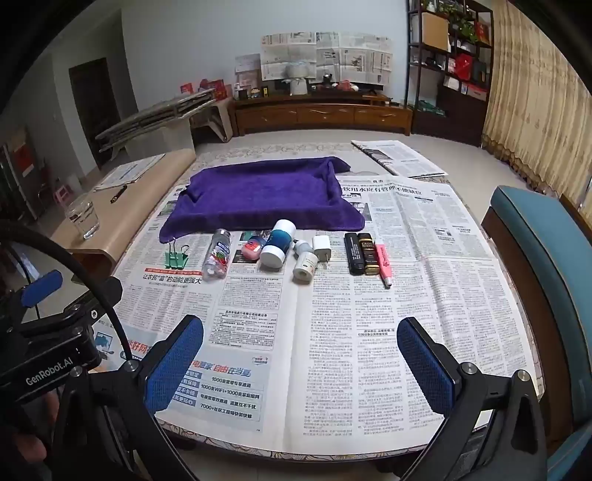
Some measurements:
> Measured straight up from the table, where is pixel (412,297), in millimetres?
0 mm
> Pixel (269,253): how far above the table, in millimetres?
32 mm
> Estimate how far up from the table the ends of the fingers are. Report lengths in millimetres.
143 mm
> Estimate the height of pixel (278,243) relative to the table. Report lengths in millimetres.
30 mm
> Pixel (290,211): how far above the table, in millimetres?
32 mm
